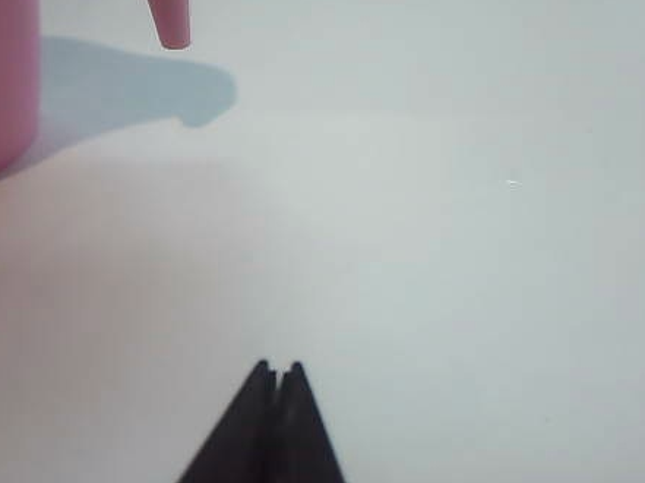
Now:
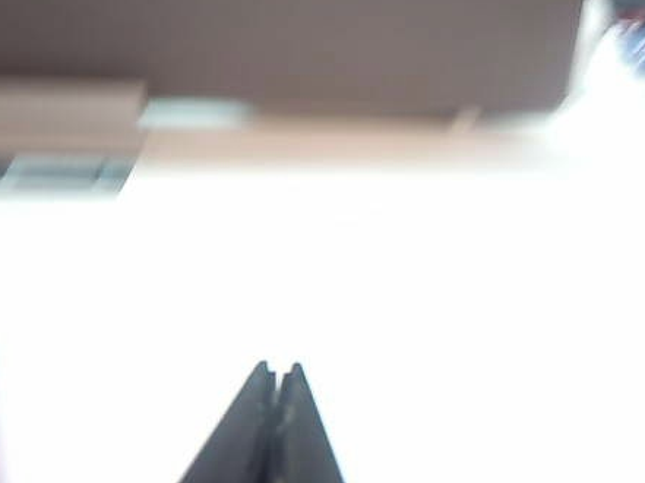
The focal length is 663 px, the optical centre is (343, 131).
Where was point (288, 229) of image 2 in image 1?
out of view
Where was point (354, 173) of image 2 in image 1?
out of view
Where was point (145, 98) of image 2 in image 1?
out of view
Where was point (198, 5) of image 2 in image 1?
out of view
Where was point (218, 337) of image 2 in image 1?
out of view
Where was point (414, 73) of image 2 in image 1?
out of view
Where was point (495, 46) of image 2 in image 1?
out of view
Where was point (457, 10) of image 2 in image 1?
out of view
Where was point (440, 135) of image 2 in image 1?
out of view
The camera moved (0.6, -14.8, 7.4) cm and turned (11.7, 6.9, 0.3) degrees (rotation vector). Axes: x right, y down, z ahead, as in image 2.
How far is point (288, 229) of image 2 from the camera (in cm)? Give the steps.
In image 1: out of view, so can't triangulate
Depth by eye ≈ 52.0 cm
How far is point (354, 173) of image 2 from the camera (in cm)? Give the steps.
In image 1: out of view, so can't triangulate
Depth by eye ≈ 60.2 cm
